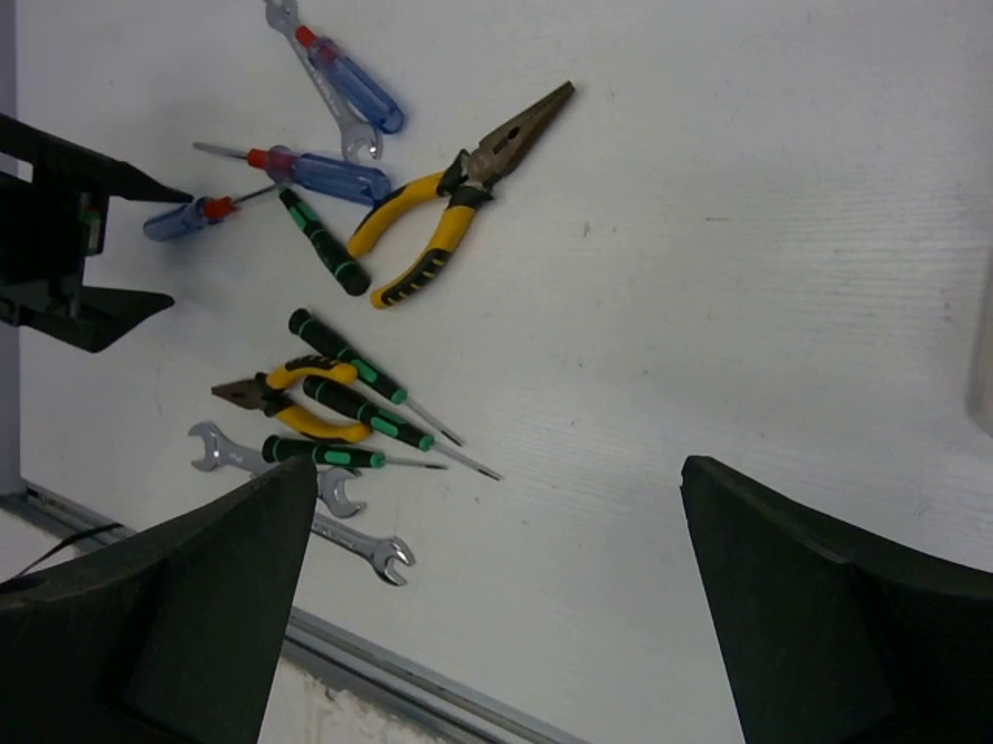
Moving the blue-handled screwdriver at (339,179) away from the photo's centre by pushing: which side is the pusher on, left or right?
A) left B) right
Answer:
B
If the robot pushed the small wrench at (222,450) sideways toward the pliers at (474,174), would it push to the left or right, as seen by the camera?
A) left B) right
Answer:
B
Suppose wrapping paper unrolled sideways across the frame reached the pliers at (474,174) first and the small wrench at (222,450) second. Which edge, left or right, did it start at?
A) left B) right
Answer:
B
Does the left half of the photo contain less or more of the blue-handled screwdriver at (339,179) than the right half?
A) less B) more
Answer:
B
